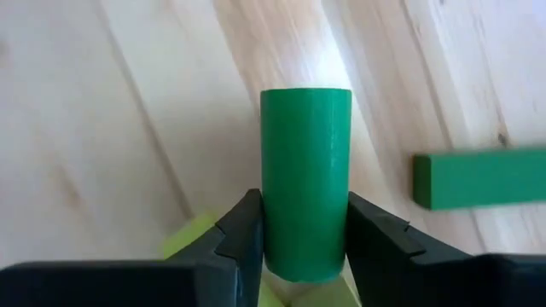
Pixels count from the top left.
Counting objects from the left edge of the photo, would the green bar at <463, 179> be counted before the green cylinder at <305, 113>?
no
If the screen darkens row by row starting at the bottom, which of the green cylinder at <305, 113> or the green bar goes dark first?
the green bar
A point further along the ray from the green cylinder at <305, 113> past the green bar lies on which side of the green bar, right or left?
right
Ranked by vertical place in the image, with rank 1 nearest the top edge, which of the green bar or the green cylinder at <305, 113> has the lower-numbered rank?
the green cylinder
